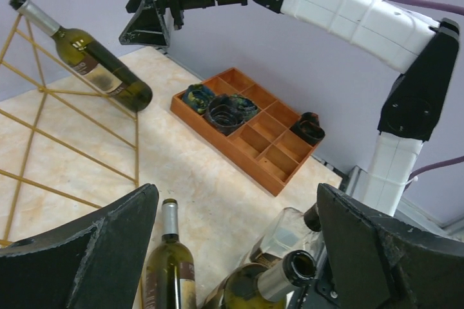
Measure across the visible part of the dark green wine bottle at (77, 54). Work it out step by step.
Actual size ~ 7.1 cm
Edge pixels: (69, 65), (92, 36)
Apparent size = sqrt((92 - 69)**2 + (65 - 36)**2) = 37 px
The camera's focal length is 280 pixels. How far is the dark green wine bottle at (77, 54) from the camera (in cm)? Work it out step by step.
Depth = focal length * actual size / apparent size = 280 * 7.1 / 37 = 53.7 cm
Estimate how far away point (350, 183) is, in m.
0.76
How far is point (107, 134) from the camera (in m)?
0.61
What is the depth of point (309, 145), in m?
0.73
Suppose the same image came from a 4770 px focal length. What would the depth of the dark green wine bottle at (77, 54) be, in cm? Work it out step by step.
Depth = focal length * actual size / apparent size = 4770 * 7.1 / 37 = 915.3 cm
